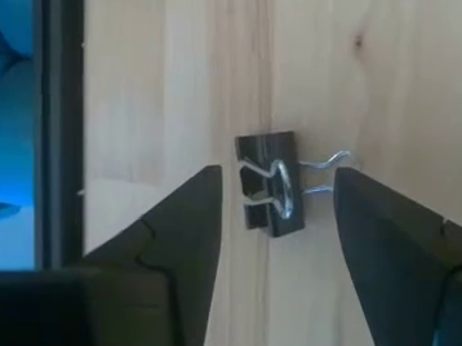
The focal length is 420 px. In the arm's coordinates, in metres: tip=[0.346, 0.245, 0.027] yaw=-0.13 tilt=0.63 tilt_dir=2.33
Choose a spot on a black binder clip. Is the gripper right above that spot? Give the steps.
Black binder clip: pixel (270, 165)
Going straight down, the gripper lands at: (329, 177)
Error right in the image ≈ -0.016 m
Error up in the image ≈ 0.004 m
Image right, in the arm's axes = (cos(yaw), sin(yaw)) = (cos(-0.13), sin(-0.13)) = (0.992, -0.130)
Image up, in the arm's axes = (-sin(yaw), cos(yaw)) = (0.130, 0.992)
Move = error right · image right + error up · image up = -0.016 · (0.992, -0.130) + 0.004 · (0.130, 0.992) = (-0.015, 0.006) m
Goal = tip + move = (0.346, 0.245) + (-0.015, 0.006) = (0.331, 0.251) m
Length of the move = √((-0.015)² + 0.006²) = 0.016 m
Lined up (within 0.02 m)? 0.016 < 0.02, so yes
